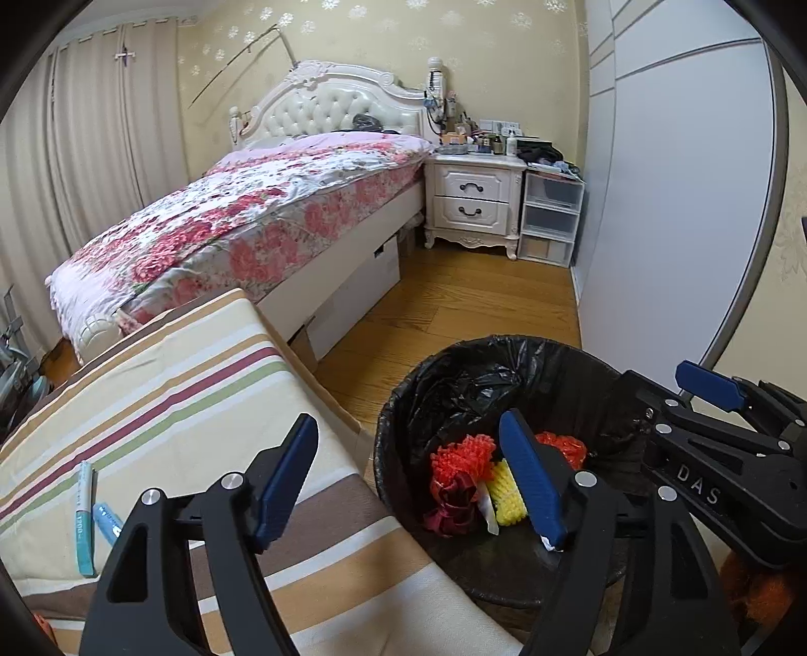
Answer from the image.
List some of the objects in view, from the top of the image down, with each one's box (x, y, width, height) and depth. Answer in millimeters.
- white nightstand: [425, 154, 101, 106], 1502 mm
- white storage box: [525, 167, 59, 46], 1378 mm
- white storage box: [522, 206, 56, 36], 1493 mm
- white storage box: [517, 234, 56, 33], 1574 mm
- white storage box: [307, 236, 93, 124], 1329 mm
- black trash bin: [374, 336, 277, 272], 309 mm

